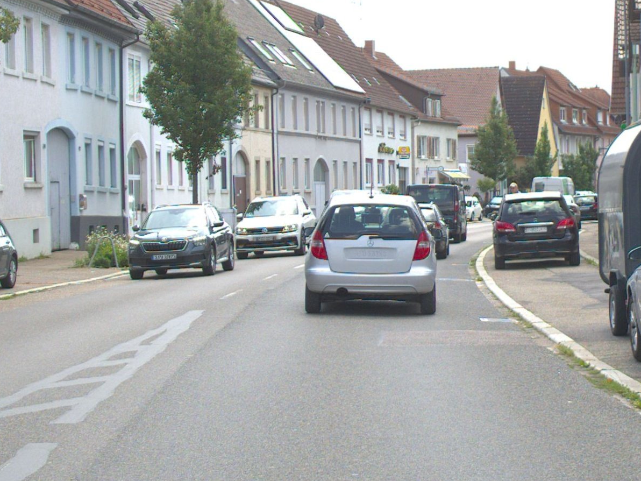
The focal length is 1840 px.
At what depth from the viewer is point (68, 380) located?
15.5 meters

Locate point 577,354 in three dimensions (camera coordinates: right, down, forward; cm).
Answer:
(245, 108, 1755)

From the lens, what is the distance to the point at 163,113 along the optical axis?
62.3 meters

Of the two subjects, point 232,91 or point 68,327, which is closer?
point 68,327

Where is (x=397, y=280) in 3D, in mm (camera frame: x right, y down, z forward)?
(994, 508, 23678)

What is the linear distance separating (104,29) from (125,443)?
4375cm

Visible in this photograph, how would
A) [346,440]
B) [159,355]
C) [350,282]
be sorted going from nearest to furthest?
[346,440] → [159,355] → [350,282]

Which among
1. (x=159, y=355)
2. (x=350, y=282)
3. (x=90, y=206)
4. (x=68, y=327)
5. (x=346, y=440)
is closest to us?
(x=346, y=440)

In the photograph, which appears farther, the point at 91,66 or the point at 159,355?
the point at 91,66

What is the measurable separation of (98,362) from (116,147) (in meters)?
38.6

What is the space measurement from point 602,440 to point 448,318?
1112cm

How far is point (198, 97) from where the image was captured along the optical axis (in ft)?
178

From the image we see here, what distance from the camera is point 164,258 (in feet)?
125

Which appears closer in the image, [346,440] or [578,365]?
[346,440]

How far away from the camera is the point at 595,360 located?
16971 millimetres

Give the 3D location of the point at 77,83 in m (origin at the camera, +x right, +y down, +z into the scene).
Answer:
(-6.71, -4.30, 50.88)

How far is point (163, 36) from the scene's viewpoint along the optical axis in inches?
2445

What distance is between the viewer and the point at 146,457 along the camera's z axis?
421 inches

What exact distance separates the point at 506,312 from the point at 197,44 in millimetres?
31678

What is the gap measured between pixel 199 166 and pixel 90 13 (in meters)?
17.6

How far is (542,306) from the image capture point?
23964 millimetres

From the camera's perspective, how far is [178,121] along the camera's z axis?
65024mm

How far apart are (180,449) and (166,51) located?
52966 millimetres
